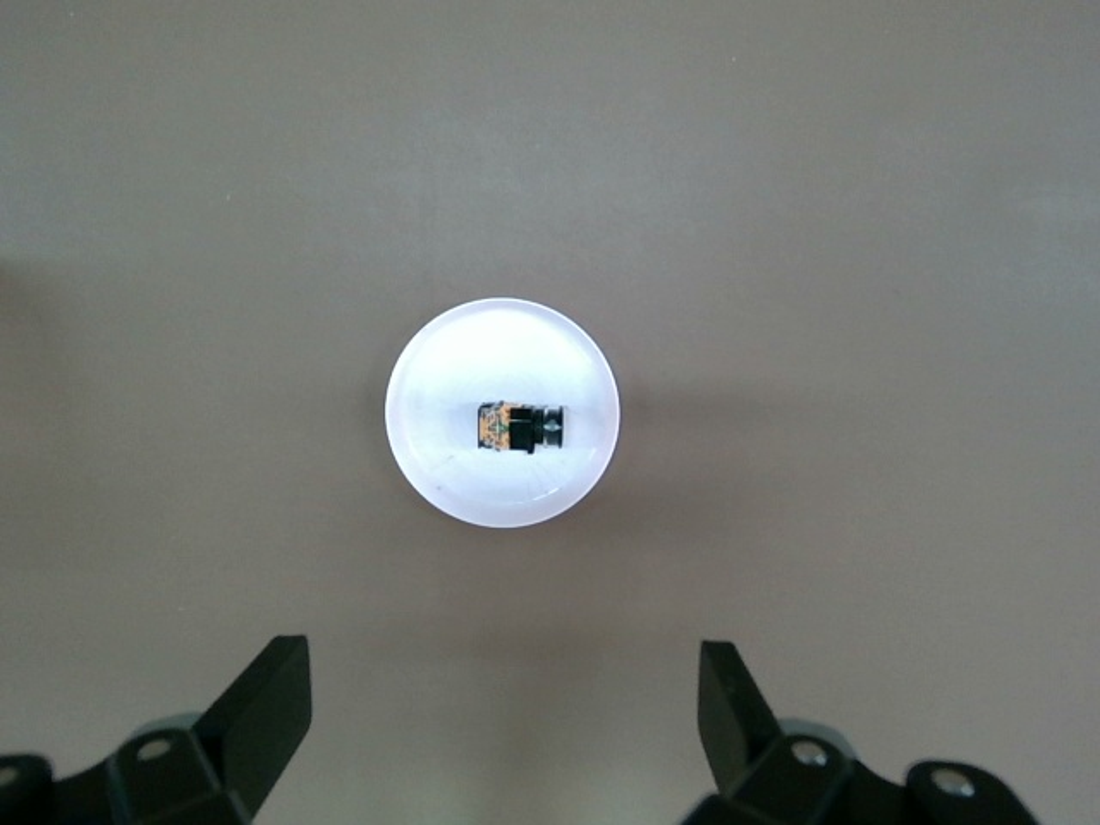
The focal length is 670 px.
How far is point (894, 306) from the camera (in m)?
0.536
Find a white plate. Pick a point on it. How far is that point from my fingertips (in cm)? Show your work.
Where the fingertips would meet: pixel (510, 657), depth ≈ 16.4 cm
White plate: pixel (494, 348), depth ≈ 53.2 cm
Forward = object depth − fingertip depth = 53.2 − 16.4 = 36.8 cm
Right of the fingertips ≈ -3.7 cm
Down from the fingertips ≈ -11.3 cm
Distance = √(forward² + right² + down²) = √(36.8² + (-3.7)² + (-11.3)²) = 38.7 cm
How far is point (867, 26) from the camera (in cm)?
49.5
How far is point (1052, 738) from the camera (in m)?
0.614
